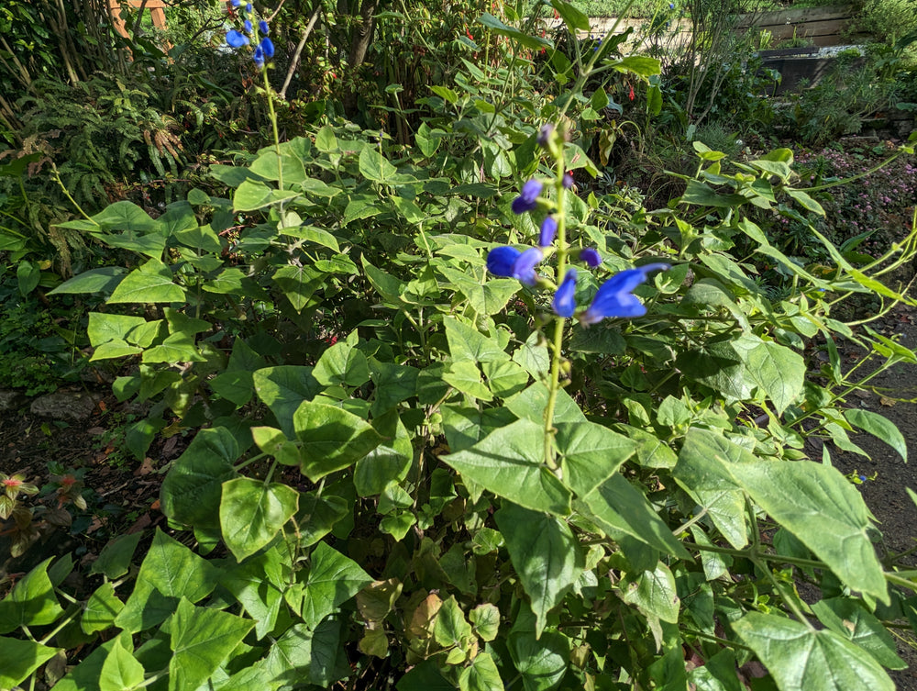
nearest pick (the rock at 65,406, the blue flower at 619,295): the blue flower
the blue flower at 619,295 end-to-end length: 5.3cm
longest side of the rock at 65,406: 12.3cm
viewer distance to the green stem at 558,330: 30.4cm
